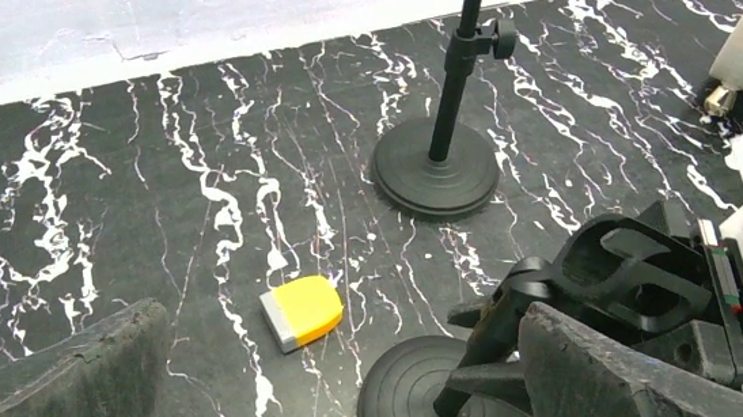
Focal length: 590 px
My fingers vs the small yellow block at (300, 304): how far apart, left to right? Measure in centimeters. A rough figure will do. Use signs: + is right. -3
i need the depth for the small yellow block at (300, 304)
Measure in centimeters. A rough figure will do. 42
